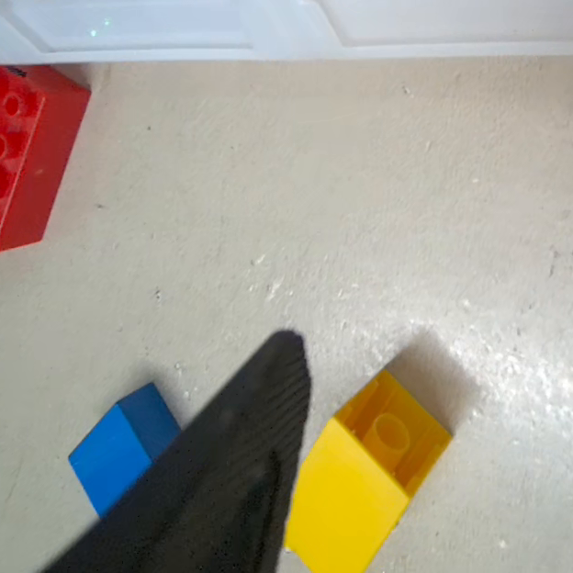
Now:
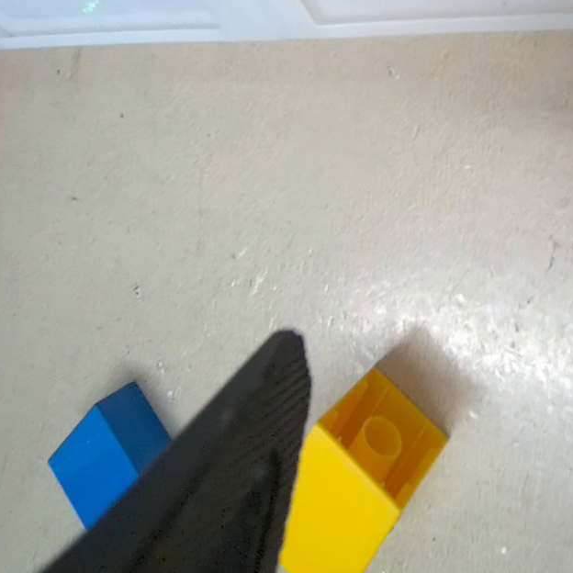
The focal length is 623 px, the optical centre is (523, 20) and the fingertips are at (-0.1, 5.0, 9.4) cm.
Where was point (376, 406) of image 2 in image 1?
[385, 404]
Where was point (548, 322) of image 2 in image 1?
[548, 326]
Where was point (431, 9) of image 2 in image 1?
[447, 35]
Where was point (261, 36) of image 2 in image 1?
[289, 56]
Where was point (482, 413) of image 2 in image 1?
[485, 412]
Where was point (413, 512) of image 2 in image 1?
[417, 508]
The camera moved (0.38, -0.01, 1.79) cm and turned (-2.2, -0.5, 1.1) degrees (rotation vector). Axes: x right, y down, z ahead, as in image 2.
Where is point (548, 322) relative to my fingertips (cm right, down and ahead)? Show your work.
In image 1: (548, 326)
Lens distortion: small, but non-square pixels can throw off triangulation
Depth ≈ 18.4 cm
Right of the camera ≈ 0.7 cm
Down from the camera ≈ 8.4 cm
From the fingertips = (right, down, depth) - fingertips = (0.7, 8.4, 18.4) - (-0.1, 5.0, 9.4) = (0.8, 3.4, 9.0) cm
Between the fingers? no
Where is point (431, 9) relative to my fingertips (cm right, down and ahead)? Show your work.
In image 1: (447, 35)
Lens distortion: small
Without the rotation = (447, 35) rotated by (2.2, 0.5, -1.1) degrees = (453, 12)
Parallax in x = 453 - 431 = 22 px
Pixels from centre = 453 - 523 = -70 px
Depth = (focal length × move right - pixels from centre × move ahead) / parallax = (623 × 0.38 - (-70) × 1.79) / 22 = (236.74 - (-125.3)) / 22 = 362.04 / 22 = 16.5 cm
Right of the camera = (x - centre x) × depth / focal length = (431 - 523) × 16.5 / 623 = -2.4 cm
Down from the camera = (y - centre y) × depth / focal length = (9 - 20) × 16.5 / 623 = -0.3 cm
From the fingertips = (right, down, depth) - fingertips = (-2.4, -0.3, 16.5) - (-0.1, 5.0, 9.4) = (-2.3, -5.3, 7.1) cm
Between the fingers? no
